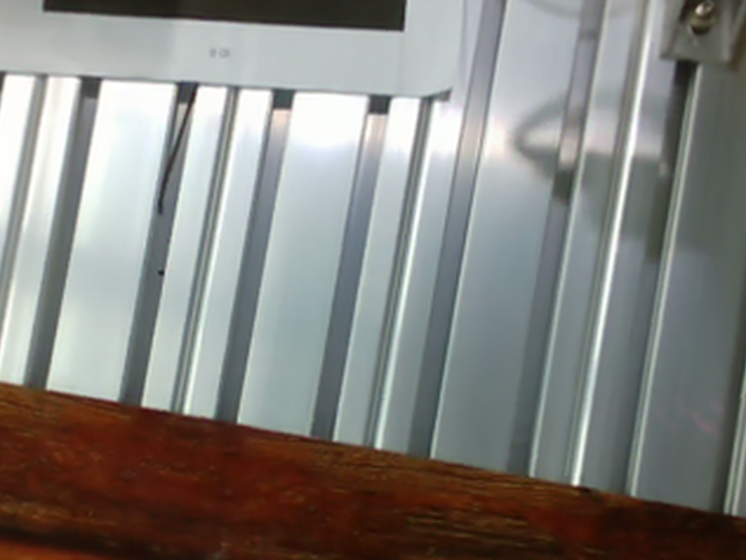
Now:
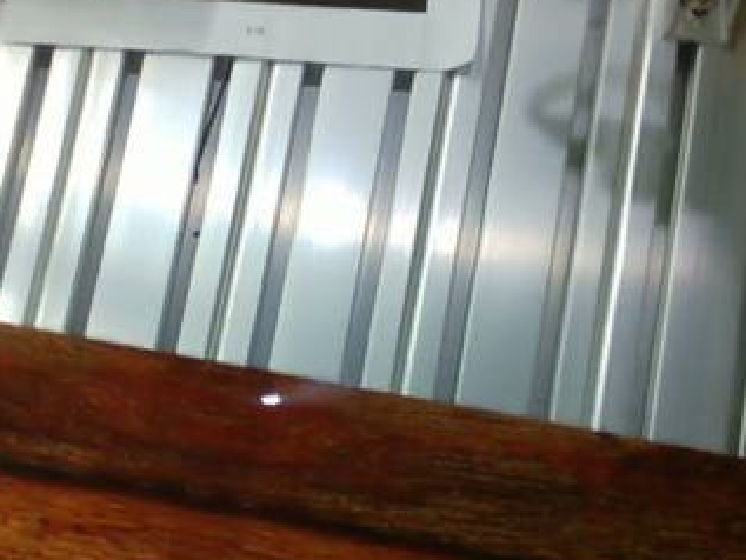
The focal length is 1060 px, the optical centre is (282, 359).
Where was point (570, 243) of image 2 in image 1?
[554, 284]
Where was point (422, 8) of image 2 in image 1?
[399, 25]
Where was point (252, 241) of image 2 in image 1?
[219, 282]
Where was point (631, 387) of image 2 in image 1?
[615, 439]
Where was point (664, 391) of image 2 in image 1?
[649, 445]
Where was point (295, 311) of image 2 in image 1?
[264, 360]
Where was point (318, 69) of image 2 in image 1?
[288, 95]
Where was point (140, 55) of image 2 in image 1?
[97, 80]
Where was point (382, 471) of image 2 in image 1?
[354, 528]
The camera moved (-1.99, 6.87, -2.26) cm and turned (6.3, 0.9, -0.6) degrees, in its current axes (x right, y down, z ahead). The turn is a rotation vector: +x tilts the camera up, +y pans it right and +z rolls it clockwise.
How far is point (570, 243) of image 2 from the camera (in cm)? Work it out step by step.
Same point in image 1: (554, 284)
Lens distortion: small
With the camera's turn undone = (554, 284) rotated by (-6.3, -0.9, 0.6) degrees = (536, 404)
Disparity in y = 404 - 243 = 161 px
Pixels from centre = 404 - 359 = 45 px
Depth = (focal length * move down - pixels from centre * move ahead) / disparity = (1060 * 6.87 - 45 * (-2.26)) / 161 = (7282.2 - (-101.7)) / 161 = 7383.9 / 161 = 45.9 cm
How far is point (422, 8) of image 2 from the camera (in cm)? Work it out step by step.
Same point in image 1: (399, 25)
Lens distortion: small
With the camera's turn undone = (399, 25) rotated by (-6.3, -0.9, 0.6) degrees = (382, 151)
Disparity in y = 151 - 8 = 143 px
Pixels from centre = 151 - 359 = -208 px
Depth = (focal length * move down - pixels from centre * move ahead) / disparity = (1060 * 6.87 - (-208) * (-2.26)) / 143 = (7282.2 - 470.08) / 143 = 6812.12 / 143 = 47.6 cm
